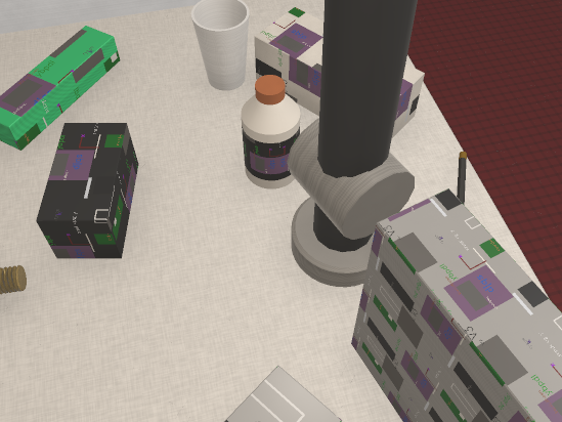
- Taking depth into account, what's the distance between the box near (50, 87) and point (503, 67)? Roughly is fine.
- 1692 millimetres
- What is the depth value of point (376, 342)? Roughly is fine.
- 518 millimetres
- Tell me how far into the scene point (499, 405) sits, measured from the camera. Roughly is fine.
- 368 millimetres
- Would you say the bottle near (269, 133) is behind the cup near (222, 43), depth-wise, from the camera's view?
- No
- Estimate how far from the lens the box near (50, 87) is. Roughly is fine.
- 736 millimetres
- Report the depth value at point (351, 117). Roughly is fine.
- 455 millimetres
